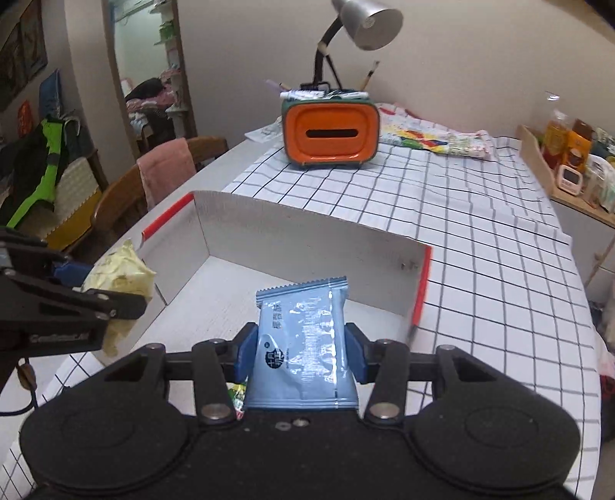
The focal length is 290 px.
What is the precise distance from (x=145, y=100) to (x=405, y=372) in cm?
389.2

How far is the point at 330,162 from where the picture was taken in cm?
55.5

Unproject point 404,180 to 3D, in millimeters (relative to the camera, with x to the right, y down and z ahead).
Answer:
(204, -162, 533)

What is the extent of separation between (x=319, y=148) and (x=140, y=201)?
47.0 cm

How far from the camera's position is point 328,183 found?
53.1cm

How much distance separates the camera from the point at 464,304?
12.52 inches

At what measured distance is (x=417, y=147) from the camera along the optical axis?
2.084 feet

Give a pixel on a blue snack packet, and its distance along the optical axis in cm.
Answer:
(303,342), 13.7 cm

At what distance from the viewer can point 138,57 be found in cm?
243.5

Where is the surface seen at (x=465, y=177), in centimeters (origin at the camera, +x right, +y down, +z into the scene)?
(36.0, -18.6, 54.0)

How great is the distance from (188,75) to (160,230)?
1065 millimetres

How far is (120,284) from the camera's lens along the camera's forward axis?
162mm

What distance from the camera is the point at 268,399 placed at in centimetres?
11.3

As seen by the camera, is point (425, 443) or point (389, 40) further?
point (389, 40)

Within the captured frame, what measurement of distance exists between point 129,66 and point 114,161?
218.7cm

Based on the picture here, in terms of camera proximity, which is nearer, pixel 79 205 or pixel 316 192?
pixel 316 192

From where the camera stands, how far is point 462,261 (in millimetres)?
372

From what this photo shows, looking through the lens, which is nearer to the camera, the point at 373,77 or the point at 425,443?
the point at 425,443
